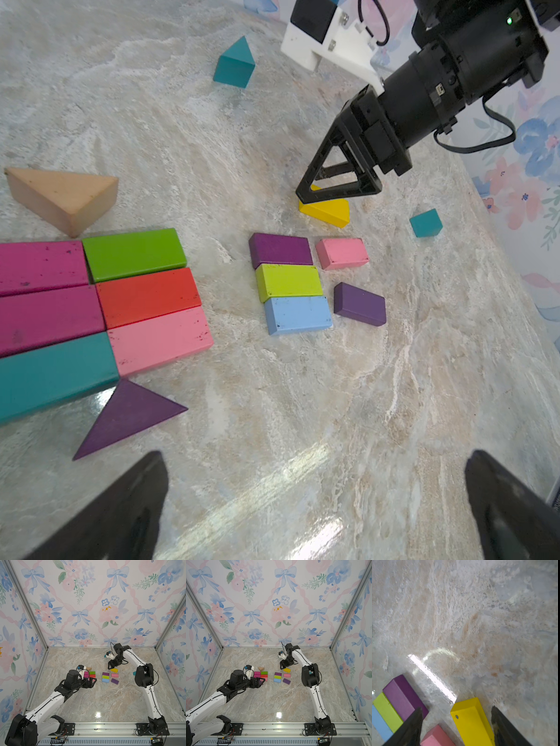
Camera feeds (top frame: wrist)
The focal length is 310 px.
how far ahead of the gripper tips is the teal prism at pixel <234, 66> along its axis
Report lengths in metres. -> About 0.337 m along the axis.
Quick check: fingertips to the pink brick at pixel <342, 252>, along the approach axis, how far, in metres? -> The pink brick at pixel <342, 252> is 0.253 m ahead.
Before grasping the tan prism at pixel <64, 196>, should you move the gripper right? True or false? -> False
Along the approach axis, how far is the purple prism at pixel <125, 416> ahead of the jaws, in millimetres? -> Roughly 60 mm ahead of the tips.
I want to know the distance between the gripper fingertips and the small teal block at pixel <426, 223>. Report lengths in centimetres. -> I estimate 41.9 cm.
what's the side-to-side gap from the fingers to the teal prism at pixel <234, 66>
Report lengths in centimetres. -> 8.9 cm left, roughly.
